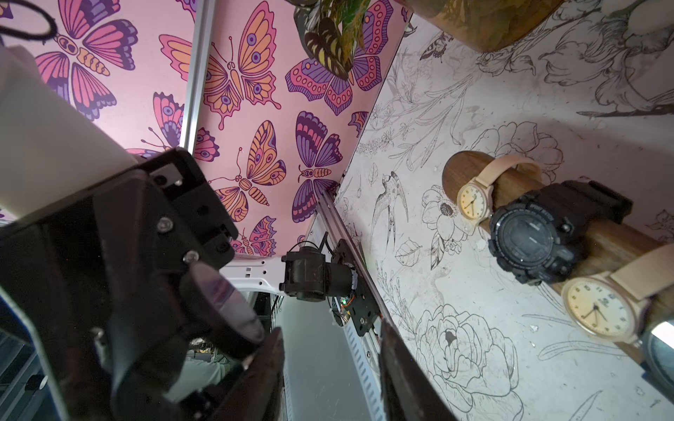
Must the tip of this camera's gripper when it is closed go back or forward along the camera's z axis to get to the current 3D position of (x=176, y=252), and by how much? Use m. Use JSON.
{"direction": "forward", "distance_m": 0.022}

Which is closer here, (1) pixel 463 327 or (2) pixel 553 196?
(2) pixel 553 196

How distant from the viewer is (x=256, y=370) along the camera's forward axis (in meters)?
0.072

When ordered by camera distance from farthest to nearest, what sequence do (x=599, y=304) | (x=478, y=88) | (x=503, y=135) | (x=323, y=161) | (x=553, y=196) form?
(x=323, y=161)
(x=478, y=88)
(x=503, y=135)
(x=553, y=196)
(x=599, y=304)

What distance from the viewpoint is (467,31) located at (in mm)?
294

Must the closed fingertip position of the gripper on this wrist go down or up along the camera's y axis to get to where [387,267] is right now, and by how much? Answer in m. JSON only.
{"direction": "down", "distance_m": 0.052}

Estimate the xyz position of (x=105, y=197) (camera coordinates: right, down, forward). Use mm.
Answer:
(-93, -3, 98)

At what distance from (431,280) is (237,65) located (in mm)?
566

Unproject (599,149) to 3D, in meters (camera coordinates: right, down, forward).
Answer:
(0.235, -0.046, 0.206)

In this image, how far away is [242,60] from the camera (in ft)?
1.747

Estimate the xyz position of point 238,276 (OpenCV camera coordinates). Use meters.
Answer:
(-0.164, 0.116, 0.420)

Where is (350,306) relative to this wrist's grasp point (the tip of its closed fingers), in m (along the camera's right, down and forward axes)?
(0.040, 0.139, 0.387)

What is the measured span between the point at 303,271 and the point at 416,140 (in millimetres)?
297

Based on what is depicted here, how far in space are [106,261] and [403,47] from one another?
0.588 metres

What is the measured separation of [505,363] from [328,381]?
39.3 cm

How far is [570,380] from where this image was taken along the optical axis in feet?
0.644

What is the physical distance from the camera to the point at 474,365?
26.5 centimetres

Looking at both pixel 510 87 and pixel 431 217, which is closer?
pixel 510 87

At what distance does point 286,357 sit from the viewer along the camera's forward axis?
0.768 meters

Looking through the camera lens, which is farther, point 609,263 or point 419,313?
point 419,313

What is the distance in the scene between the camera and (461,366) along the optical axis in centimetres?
27.7

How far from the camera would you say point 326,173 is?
28.55 inches

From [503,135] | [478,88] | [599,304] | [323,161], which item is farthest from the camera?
[323,161]

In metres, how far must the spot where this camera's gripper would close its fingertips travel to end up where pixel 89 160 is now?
0.129

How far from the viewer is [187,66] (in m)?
0.513

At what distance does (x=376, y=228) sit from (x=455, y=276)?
0.611 feet

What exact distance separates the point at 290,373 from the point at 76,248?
29.89 inches
